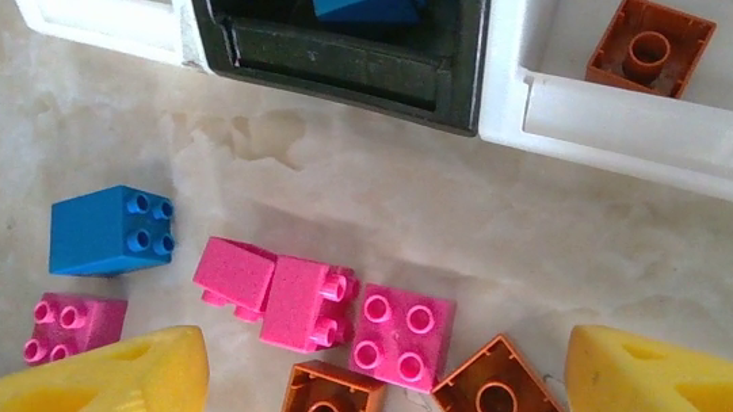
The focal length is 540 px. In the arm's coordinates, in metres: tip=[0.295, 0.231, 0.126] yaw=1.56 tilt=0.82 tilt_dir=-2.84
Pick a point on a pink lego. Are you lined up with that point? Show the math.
Pink lego: at (235, 271)
Spot straight below the gripper: (482, 338)
Offset right in the image ≈ -0.086 m
Offset up in the image ≈ 0.024 m
Image right, in the arm's axes = (cos(yaw), sin(yaw)) = (cos(1.56), sin(1.56)) = (0.011, 1.000)
Image up, in the arm's axes = (-sin(yaw), cos(yaw)) = (-1.000, 0.011)
Move = offset right · image right + offset up · image up = -0.086 · (0.011, 1.000) + 0.024 · (-1.000, 0.011) = (-0.025, -0.086) m
Target = tip + move = (0.295, 0.231) + (-0.025, -0.086) = (0.270, 0.145) m
Length of the move = √((-0.025)² + (-0.086)²) = 0.090 m
Lined up (within 0.02 m)? 0.090 ≥ 0.02, so no
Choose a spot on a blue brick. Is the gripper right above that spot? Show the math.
Blue brick: at (110, 231)
Spot straight below the gripper: (482, 338)
Offset right in the image ≈ -0.147 m
Offset up in the image ≈ 0.043 m
Image right, in the arm's axes = (cos(yaw), sin(yaw)) = (cos(1.56), sin(1.56)) = (0.011, 1.000)
Image up, in the arm's axes = (-sin(yaw), cos(yaw)) = (-1.000, 0.011)
Move = offset right · image right + offset up · image up = -0.147 · (0.011, 1.000) + 0.043 · (-1.000, 0.011) = (-0.045, -0.147) m
Target = tip + move = (0.295, 0.231) + (-0.045, -0.147) = (0.250, 0.084) m
Length of the move = √((-0.045)² + (-0.147)²) = 0.154 m
Lined up (within 0.02 m)? 0.154 ≥ 0.02, so no
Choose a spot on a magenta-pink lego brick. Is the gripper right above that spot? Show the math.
Magenta-pink lego brick: at (72, 323)
Spot straight below the gripper: (482, 338)
Offset right in the image ≈ -0.171 m
Offset up in the image ≈ 0.006 m
Image right, in the arm's axes = (cos(yaw), sin(yaw)) = (cos(1.56), sin(1.56)) = (0.011, 1.000)
Image up, in the arm's axes = (-sin(yaw), cos(yaw)) = (-1.000, 0.011)
Move = offset right · image right + offset up · image up = -0.171 · (0.011, 1.000) + 0.006 · (-1.000, 0.011) = (-0.008, -0.171) m
Target = tip + move = (0.295, 0.231) + (-0.008, -0.171) = (0.287, 0.060) m
Length of the move = √((-0.008)² + (-0.171)²) = 0.171 m
Lined up (within 0.02 m)? 0.171 ≥ 0.02, so no
